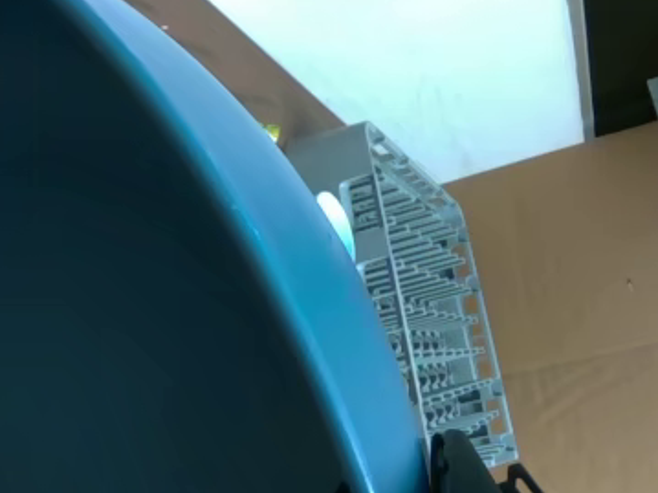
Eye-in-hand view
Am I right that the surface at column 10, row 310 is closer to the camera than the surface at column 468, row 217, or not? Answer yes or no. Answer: Yes
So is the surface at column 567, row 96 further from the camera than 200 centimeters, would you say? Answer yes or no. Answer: No
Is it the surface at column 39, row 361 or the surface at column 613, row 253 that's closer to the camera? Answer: The surface at column 39, row 361
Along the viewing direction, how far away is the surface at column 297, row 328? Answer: 6.5 centimeters
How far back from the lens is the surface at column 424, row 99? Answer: 88.7 centimeters
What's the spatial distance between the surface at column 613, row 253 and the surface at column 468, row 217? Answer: 29.4 centimeters
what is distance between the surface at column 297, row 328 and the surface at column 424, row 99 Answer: 86.6 centimeters
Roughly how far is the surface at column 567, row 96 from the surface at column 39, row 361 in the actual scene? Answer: 95.1 centimeters
